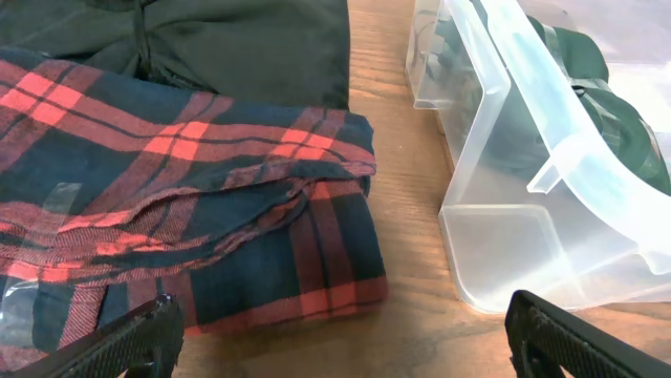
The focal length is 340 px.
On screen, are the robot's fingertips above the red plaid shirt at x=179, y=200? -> No.
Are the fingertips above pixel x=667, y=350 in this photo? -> Yes.
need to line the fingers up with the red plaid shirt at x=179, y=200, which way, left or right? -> Left.
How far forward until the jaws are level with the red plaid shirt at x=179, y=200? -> 8.8 cm.
